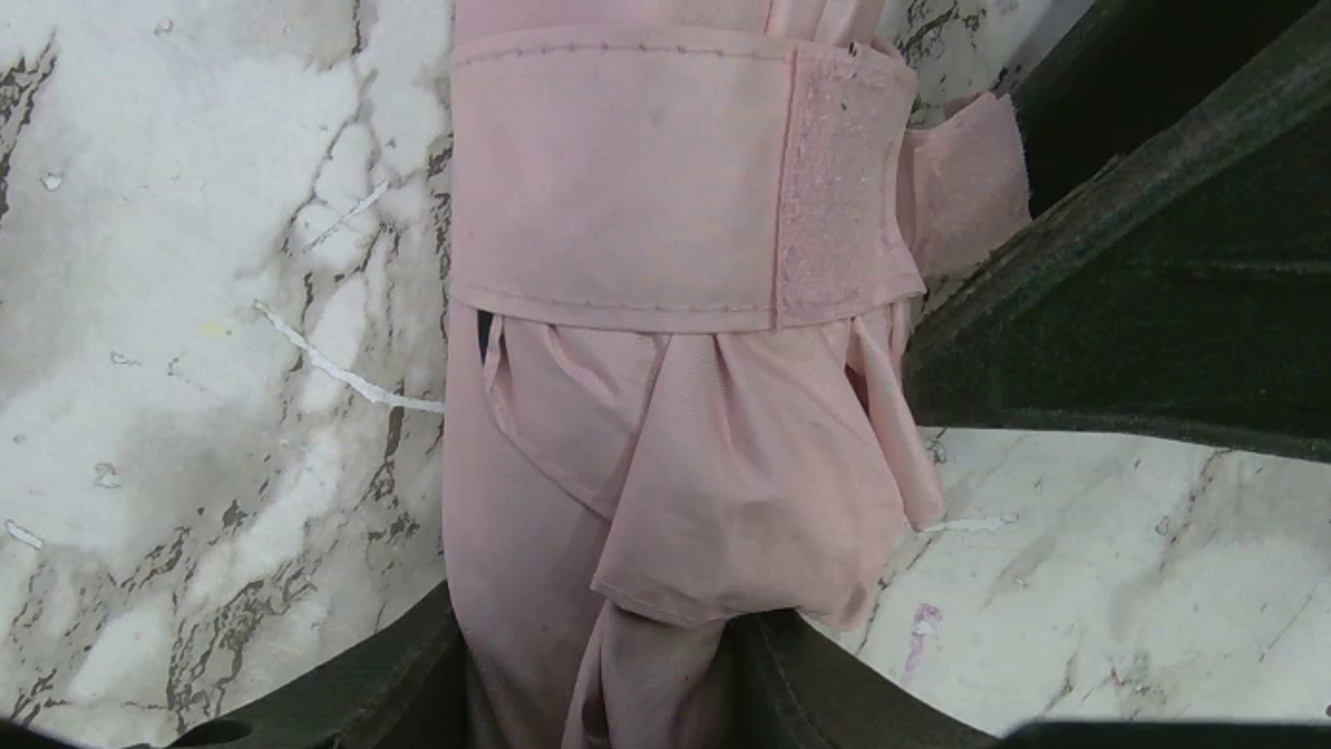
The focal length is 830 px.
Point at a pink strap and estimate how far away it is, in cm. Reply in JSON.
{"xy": [676, 154], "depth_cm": 8.7}
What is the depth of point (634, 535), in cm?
9.5
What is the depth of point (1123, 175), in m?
0.094
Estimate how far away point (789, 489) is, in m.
0.098
